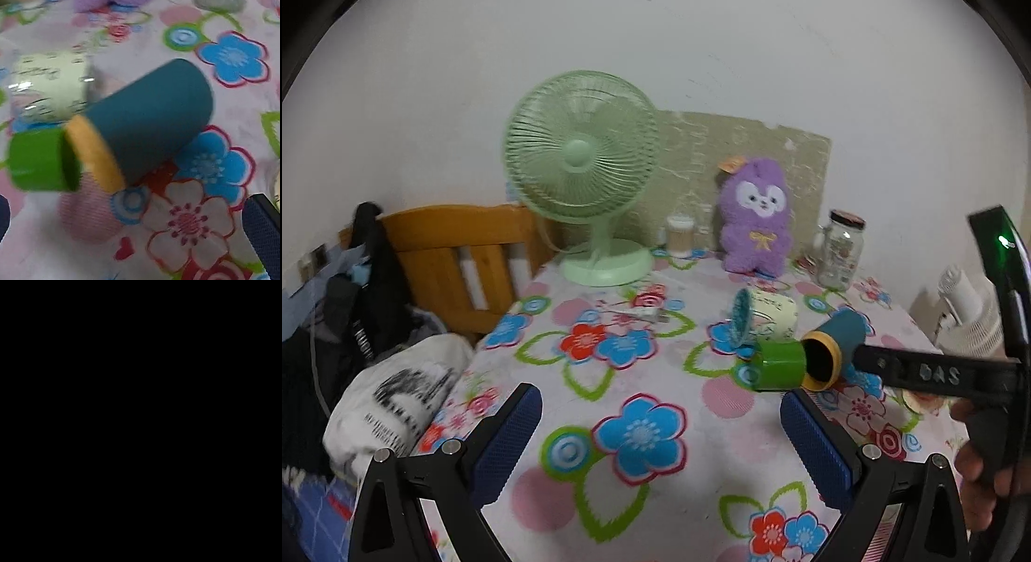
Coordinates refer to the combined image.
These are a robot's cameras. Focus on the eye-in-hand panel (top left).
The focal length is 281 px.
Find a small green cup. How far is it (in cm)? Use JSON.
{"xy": [41, 162], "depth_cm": 19.0}
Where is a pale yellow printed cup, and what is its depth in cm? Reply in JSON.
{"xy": [50, 87], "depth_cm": 22.7}
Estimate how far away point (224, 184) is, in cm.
20.6
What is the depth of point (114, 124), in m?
0.181
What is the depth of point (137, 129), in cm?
18.5
